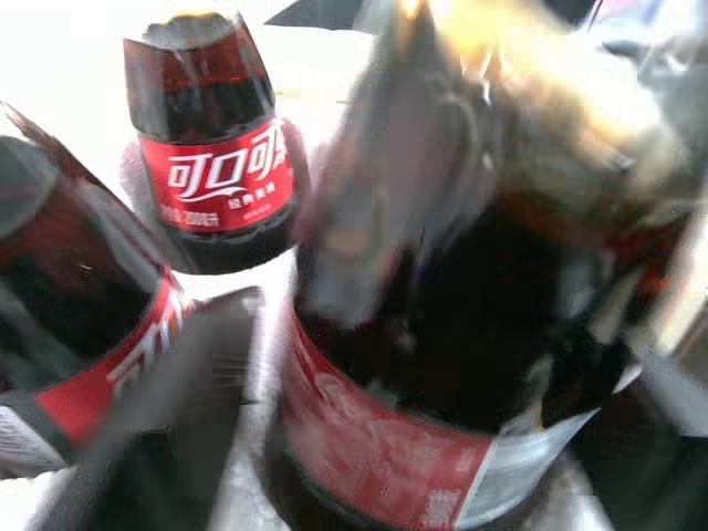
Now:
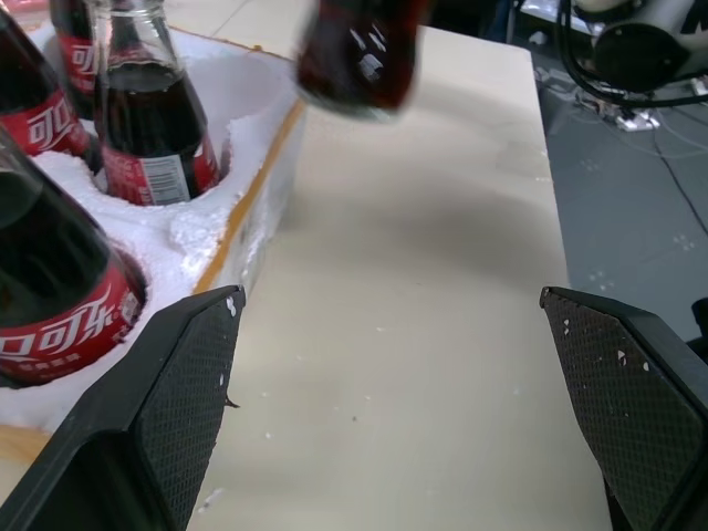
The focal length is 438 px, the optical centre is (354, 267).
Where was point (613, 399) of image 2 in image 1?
on the gripper
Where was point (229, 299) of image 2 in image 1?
on the gripper
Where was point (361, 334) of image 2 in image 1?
out of view
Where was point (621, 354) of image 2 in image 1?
on the gripper
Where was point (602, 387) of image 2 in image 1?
on the gripper
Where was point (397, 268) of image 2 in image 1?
out of view
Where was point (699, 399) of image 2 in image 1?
on the gripper
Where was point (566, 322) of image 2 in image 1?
on the gripper
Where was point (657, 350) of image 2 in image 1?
on the gripper
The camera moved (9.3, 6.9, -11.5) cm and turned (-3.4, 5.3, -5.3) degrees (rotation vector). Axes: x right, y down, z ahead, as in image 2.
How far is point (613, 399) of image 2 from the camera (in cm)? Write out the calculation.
Match in image 1: it moves with the camera, so can't triangulate
Depth by eye ~ 7.5 cm
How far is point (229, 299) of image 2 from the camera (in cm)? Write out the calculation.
Match in image 1: it moves with the camera, so can't triangulate
Depth by eye ~ 9.5 cm
